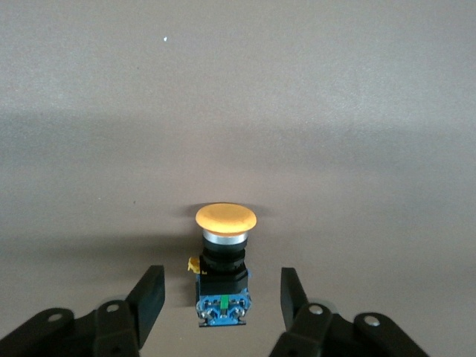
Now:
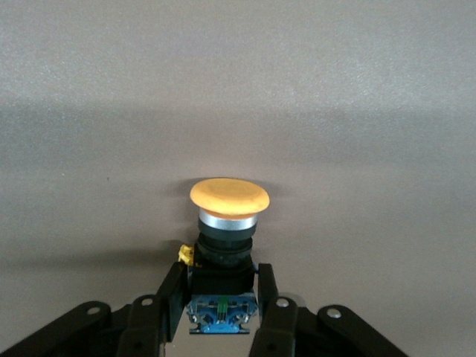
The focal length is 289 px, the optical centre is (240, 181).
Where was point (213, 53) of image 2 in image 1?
[220, 108]
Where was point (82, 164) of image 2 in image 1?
[115, 191]
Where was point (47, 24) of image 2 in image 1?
[96, 86]
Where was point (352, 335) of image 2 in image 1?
on the gripper
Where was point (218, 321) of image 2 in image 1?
[221, 316]
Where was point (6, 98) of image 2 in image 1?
[60, 140]
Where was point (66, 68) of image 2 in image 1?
[107, 118]
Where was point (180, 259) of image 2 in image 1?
[189, 267]
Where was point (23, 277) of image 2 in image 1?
[61, 280]
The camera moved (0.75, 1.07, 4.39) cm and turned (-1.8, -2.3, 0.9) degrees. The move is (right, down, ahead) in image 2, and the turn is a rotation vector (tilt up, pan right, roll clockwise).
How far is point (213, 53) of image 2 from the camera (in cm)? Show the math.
Same point in image 1: (220, 108)
Lens distortion: small
Without the rotation = (220, 108) rotated by (1.8, 2.3, -0.9) degrees = (230, 99)
Disparity in y = 99 - 53 = 46 px
Pixels from centre = 99 - 181 = -82 px
Depth = (focal length * move down - pixels from centre * move ahead) / disparity = (289 * 1.07 - (-82) * 4.39) / 46 = (309.23 - (-359.98)) / 46 = 669.21 / 46 = 14.5 cm
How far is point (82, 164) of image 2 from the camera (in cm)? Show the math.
Same point in image 1: (115, 191)
Lens distortion: small
Without the rotation = (115, 191) rotated by (1.8, 2.3, -0.9) degrees = (129, 184)
Disparity in x = 129 - 82 = 47 px
Pixels from centre = 129 - 240 = -111 px
Depth = (focal length * move right - pixels from centre * move ahead) / disparity = (289 * 0.75 - (-111) * 4.39) / 47 = (216.75 - (-487.29)) / 47 = 704.04 / 47 = 15.0 cm
